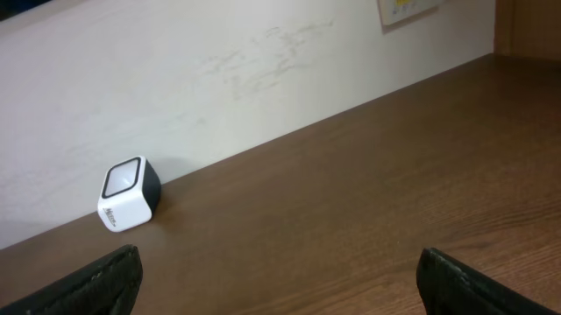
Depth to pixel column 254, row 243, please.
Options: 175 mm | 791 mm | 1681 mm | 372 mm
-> 372 mm
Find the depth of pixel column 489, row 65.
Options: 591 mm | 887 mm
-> 591 mm
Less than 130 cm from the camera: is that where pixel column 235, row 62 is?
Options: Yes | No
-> Yes
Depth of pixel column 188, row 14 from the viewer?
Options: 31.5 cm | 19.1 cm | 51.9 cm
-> 51.9 cm
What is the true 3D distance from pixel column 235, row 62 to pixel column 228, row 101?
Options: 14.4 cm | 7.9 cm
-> 7.9 cm
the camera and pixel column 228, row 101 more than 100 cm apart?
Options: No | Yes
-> No
